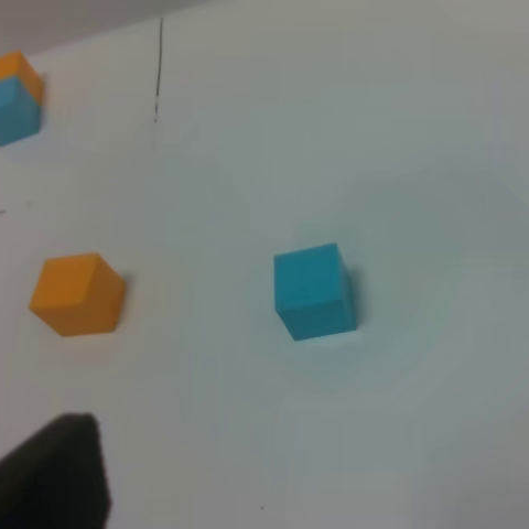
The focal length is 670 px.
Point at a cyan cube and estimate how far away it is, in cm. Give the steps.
Position in the image: (315, 289)
Edge pixels: (303, 249), (320, 336)
Apparent size = √((320 − 303)² + (336 − 249)²) = 89 px
Real size ≈ 5.3 cm
Depth = focal length × real size ÷ apparent size = 670 × 5.3 ÷ 89 = 39.9 cm
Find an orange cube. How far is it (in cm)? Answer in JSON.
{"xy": [76, 293], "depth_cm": 41.7}
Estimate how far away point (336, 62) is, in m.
0.54
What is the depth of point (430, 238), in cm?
42.1
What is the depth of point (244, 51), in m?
0.57
